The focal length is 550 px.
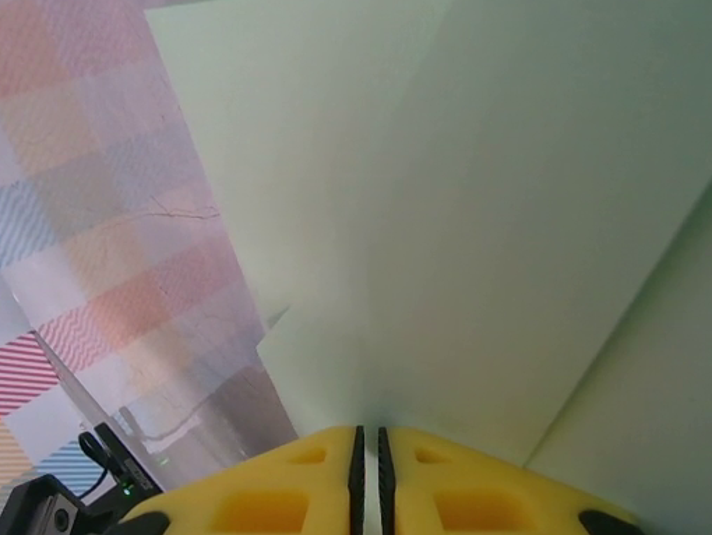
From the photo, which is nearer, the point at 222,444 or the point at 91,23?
the point at 91,23

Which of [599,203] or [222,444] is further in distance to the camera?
[222,444]

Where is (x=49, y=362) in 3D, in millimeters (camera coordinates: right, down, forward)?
(-391, 121, 705)

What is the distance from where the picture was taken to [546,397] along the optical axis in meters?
0.06

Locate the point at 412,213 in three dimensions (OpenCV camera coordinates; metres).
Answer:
(0.007, -0.006, 0.065)

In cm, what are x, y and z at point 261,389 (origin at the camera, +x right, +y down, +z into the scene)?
(-2.4, 3.0, 14.0)

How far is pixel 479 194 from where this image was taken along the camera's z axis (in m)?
0.06

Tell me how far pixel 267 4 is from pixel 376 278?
0.04 metres

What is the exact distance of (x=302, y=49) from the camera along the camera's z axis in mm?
65

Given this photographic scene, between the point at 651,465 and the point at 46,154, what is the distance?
0.649 ft

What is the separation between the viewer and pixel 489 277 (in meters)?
0.06

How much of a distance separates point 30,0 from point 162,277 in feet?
0.25

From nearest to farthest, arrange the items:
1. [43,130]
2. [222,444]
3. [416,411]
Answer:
[416,411]
[43,130]
[222,444]

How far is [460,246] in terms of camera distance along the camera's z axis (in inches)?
2.43

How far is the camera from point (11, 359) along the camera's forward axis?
67.7 centimetres

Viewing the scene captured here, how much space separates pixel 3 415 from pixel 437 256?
789mm

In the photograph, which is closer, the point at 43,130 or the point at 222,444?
the point at 43,130

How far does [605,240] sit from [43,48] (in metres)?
0.14

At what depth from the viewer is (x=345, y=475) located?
7.3 cm

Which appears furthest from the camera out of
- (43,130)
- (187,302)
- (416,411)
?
(43,130)

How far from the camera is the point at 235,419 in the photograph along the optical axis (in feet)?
0.57

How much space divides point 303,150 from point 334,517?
1.83 inches

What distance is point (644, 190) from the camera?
4.4 centimetres
